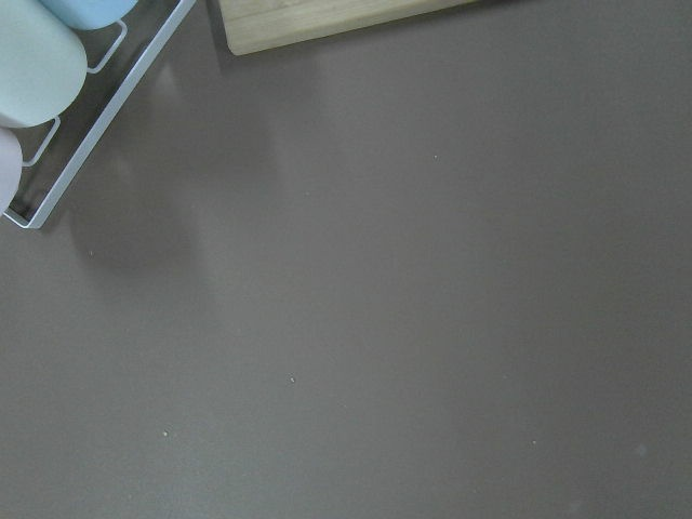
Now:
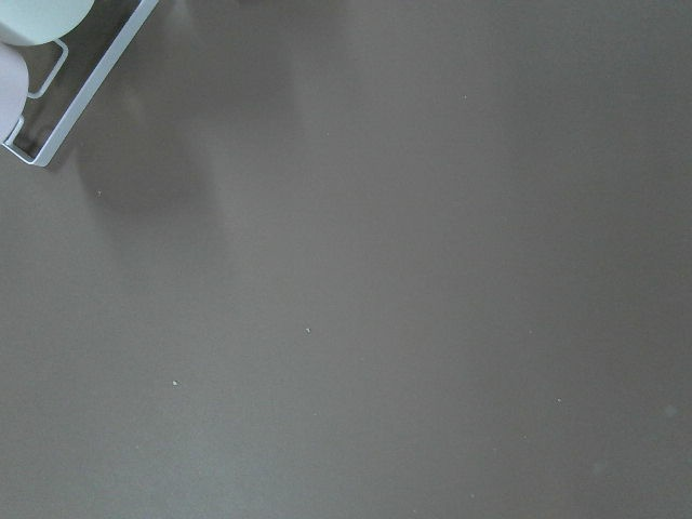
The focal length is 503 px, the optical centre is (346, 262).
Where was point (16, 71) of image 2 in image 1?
[11, 153]
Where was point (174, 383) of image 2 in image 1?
[164, 434]
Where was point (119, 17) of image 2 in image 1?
[108, 88]
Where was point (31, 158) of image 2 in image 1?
[26, 221]
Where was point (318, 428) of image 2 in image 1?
[304, 475]
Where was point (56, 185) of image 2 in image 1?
[50, 246]
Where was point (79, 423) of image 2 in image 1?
[73, 474]
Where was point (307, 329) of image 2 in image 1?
[292, 378]
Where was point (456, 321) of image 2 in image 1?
[434, 368]
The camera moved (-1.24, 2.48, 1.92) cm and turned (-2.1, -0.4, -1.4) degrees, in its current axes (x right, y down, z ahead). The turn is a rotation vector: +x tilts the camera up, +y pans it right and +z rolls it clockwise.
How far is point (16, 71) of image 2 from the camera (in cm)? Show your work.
In image 1: (11, 153)
Lens distortion: small
Without the rotation = (11, 153) rotated by (2.1, 0.4, 1.4) degrees = (16, 126)
Shift in y = 126 - 71 = 55 px
Pixels from centre = 126 - 262 = -136 px
Depth = (focal length * move down - pixels from centre * move ahead) / shift = (503 * 2.48 - (-136) * 1.92) / 55 = (1247.44 - (-261.12)) / 55 = 1508.56 / 55 = 27.4 cm
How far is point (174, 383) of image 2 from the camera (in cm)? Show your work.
In image 1: (164, 434)
Lens distortion: small
Without the rotation = (164, 434) rotated by (2.1, 0.4, 1.4) degrees = (166, 409)
Shift in y = 409 - 383 = 26 px
Pixels from centre = 409 - 262 = 147 px
Depth = (focal length * move down - pixels from centre * move ahead) / shift = (503 * 2.48 - 147 * 1.92) / 26 = (1247.44 - 282.24) / 26 = 965.2 / 26 = 37.1 cm
